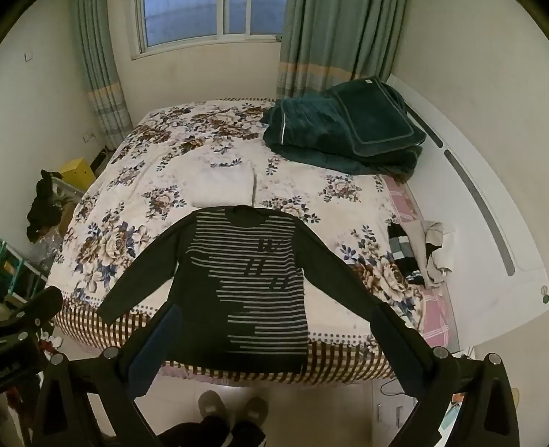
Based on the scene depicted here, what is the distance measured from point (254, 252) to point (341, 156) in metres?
0.80

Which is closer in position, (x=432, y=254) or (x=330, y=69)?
(x=432, y=254)

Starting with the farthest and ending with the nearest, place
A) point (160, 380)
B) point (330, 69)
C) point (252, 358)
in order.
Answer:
point (330, 69), point (160, 380), point (252, 358)

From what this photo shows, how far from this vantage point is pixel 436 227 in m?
1.00

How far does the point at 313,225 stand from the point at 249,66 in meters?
1.67

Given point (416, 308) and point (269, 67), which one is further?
point (269, 67)

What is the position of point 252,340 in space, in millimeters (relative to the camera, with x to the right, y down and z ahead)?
(-83, 409, 714)

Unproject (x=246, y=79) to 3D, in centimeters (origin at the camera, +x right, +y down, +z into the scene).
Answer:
(-27.9, -137.3, 181.7)

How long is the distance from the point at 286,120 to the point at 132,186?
3.320ft

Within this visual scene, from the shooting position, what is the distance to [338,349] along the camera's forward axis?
707 millimetres

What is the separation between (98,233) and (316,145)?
1.32 metres

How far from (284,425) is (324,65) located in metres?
2.69

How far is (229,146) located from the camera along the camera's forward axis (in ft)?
4.49

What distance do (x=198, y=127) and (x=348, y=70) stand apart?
4.741 feet

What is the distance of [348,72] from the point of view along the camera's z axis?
167.9 centimetres

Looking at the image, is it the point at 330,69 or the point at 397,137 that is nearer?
the point at 397,137

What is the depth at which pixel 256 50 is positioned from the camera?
1595 mm

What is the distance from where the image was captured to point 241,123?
1.55 m

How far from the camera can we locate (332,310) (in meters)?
0.80

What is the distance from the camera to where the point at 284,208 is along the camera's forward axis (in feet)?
3.63

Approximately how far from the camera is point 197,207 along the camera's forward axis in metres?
1.06

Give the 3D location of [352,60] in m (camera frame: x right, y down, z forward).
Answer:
(0.689, -1.508, 1.563)

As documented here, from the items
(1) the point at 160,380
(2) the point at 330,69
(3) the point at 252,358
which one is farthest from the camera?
(2) the point at 330,69
